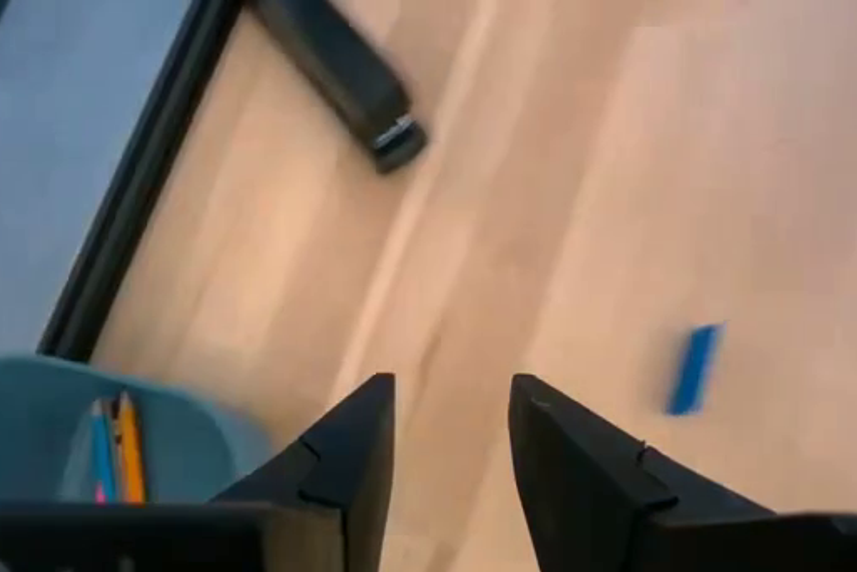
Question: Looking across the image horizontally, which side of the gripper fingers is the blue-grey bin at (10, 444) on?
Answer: Left.

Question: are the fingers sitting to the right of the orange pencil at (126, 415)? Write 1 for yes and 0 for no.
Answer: 1

